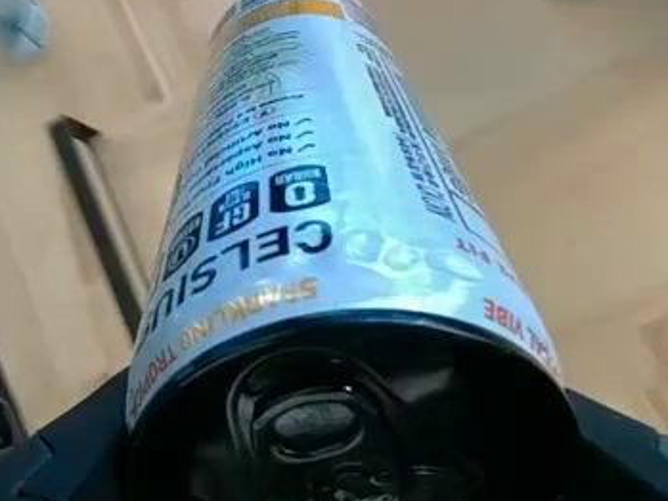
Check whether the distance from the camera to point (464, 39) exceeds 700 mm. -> Nope
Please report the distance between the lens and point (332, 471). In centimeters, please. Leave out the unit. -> 7.9
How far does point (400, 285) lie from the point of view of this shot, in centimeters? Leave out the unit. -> 7.3
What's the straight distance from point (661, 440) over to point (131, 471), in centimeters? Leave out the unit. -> 6.4
